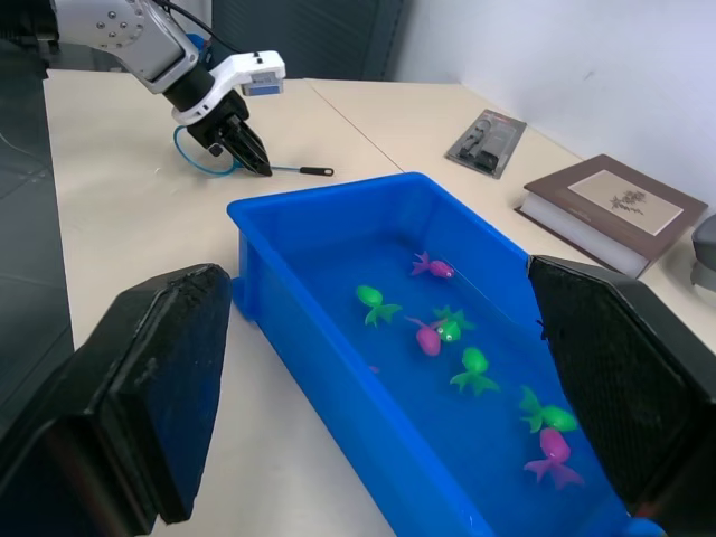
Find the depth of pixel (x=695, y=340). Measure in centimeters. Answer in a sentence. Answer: In camera coordinates, pixel (x=695, y=340) has a depth of 6.1 centimeters.
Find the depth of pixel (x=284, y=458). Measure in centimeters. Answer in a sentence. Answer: In camera coordinates, pixel (x=284, y=458) has a depth of 26.7 centimeters.
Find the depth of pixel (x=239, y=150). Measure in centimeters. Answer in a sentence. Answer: In camera coordinates, pixel (x=239, y=150) has a depth of 46.5 centimeters.
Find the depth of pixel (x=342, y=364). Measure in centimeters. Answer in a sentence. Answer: In camera coordinates, pixel (x=342, y=364) has a depth of 23.1 centimeters.
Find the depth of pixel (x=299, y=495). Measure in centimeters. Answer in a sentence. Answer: In camera coordinates, pixel (x=299, y=495) has a depth of 25.2 centimeters.
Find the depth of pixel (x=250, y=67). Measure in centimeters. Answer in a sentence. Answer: In camera coordinates, pixel (x=250, y=67) has a depth of 42.9 centimeters.
